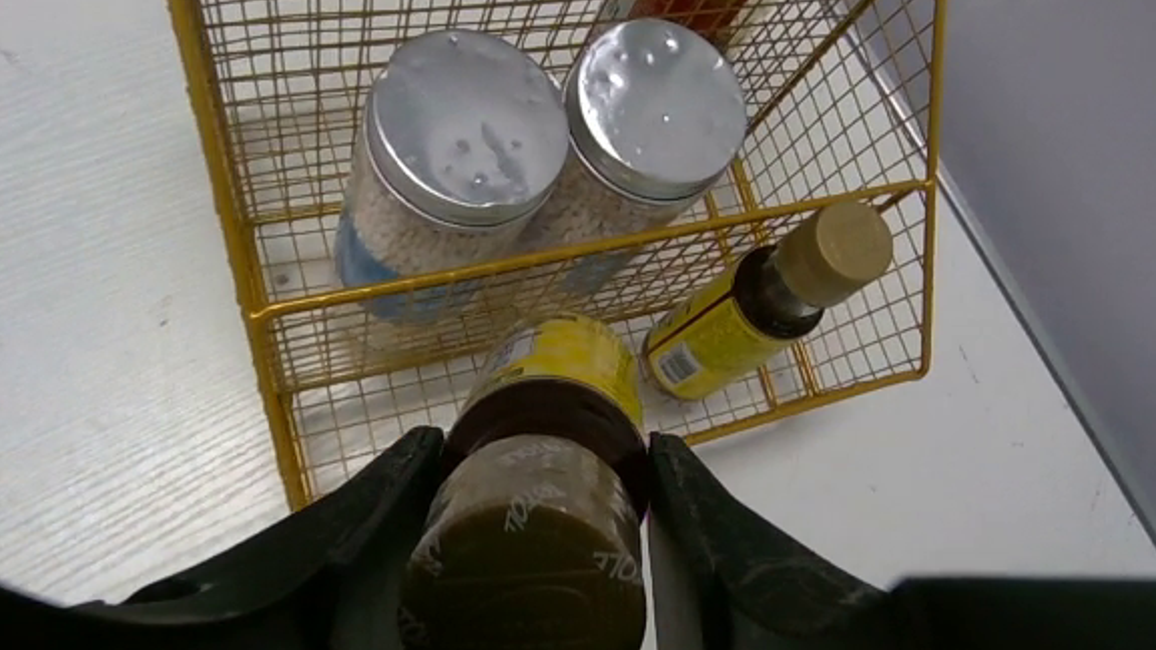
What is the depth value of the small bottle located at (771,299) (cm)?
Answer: 27.5
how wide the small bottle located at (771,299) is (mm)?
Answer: 35
